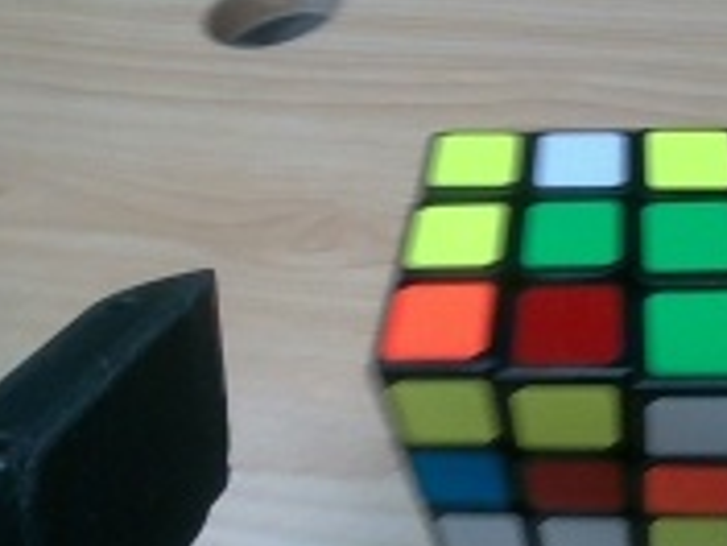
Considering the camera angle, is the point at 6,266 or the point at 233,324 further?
the point at 6,266

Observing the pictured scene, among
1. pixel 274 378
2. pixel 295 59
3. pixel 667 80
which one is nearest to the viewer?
pixel 274 378

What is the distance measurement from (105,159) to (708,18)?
18.9 centimetres

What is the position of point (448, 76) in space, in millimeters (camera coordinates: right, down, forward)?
(27, -60, 274)

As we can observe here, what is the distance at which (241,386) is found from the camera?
208mm

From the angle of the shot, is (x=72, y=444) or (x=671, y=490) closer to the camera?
(x=72, y=444)

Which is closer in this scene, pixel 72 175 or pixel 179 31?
pixel 72 175

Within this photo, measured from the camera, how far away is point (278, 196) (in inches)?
9.90

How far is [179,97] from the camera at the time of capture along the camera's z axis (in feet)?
0.975

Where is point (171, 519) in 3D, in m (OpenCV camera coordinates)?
(-0.017, 0.022, 0.083)

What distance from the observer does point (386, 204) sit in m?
0.239

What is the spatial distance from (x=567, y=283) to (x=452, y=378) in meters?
0.023

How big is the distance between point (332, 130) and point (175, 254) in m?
0.059

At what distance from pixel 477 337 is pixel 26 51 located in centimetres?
26.5

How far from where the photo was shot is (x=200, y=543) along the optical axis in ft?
0.597

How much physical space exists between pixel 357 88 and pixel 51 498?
0.226m

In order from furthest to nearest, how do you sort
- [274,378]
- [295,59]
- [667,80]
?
[295,59] > [667,80] > [274,378]

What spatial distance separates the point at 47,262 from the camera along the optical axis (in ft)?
0.830

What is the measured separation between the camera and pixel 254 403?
8.00 inches

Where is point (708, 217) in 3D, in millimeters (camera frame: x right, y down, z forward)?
(54, -9, 135)

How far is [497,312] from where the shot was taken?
13.1 centimetres

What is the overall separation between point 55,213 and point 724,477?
201mm

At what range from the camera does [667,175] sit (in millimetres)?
143
